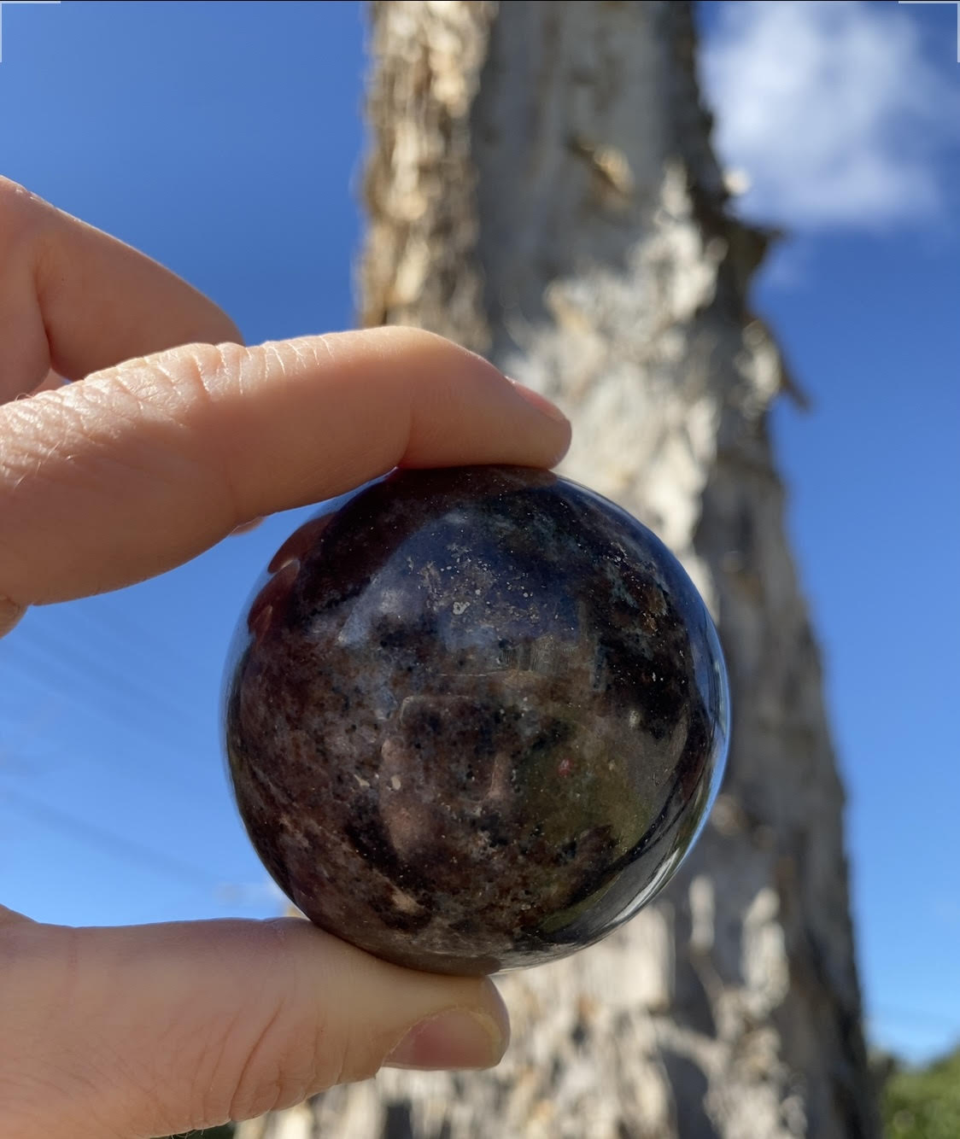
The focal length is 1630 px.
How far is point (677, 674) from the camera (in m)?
0.192
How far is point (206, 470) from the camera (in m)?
0.191
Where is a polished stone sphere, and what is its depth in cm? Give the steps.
Position in the image: (475, 716)
Endpoints: (372, 952), (574, 484)
Apparent size = sqrt((574 - 372)**2 + (952 - 484)**2) = 510 px
Physical size ~ 5.8 cm
Depth = focal length * physical size / apparent size = 1630 * 5.8 / 510 = 18.5 cm
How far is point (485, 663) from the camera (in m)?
0.181
